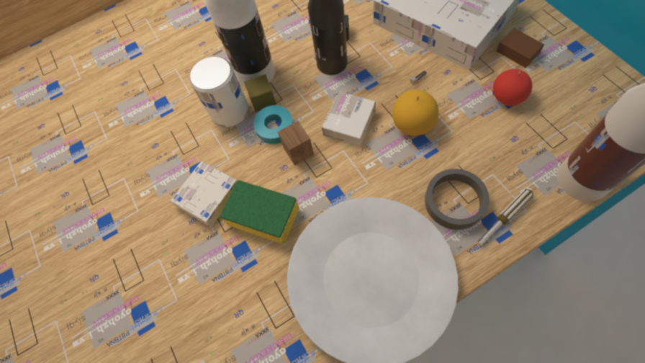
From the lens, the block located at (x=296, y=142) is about 676 millimetres away.
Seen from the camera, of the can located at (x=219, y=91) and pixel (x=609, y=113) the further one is the can located at (x=219, y=91).
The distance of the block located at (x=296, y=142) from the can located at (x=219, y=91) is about 149 millimetres.
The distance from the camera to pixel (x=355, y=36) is 833 millimetres.
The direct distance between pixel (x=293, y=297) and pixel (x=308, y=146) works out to 244 millimetres.
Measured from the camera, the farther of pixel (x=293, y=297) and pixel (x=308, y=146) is pixel (x=308, y=146).
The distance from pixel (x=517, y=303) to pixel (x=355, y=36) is 1035 millimetres.
